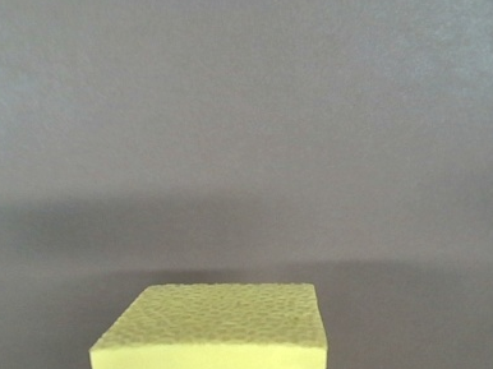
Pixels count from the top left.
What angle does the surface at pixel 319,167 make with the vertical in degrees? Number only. 90
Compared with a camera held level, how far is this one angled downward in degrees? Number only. 83
